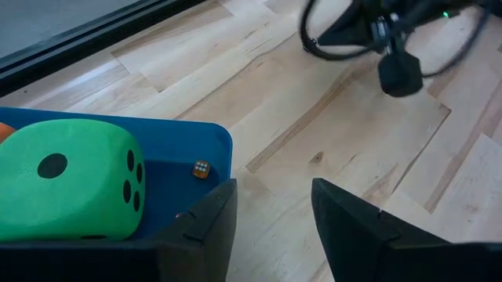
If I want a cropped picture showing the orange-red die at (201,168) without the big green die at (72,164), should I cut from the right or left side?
left

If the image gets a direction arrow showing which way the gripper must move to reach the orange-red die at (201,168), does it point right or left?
left

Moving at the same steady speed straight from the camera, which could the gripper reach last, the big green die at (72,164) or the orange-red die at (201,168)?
the orange-red die

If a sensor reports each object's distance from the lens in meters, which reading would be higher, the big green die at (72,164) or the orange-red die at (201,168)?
the orange-red die

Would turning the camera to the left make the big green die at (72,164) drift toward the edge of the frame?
no

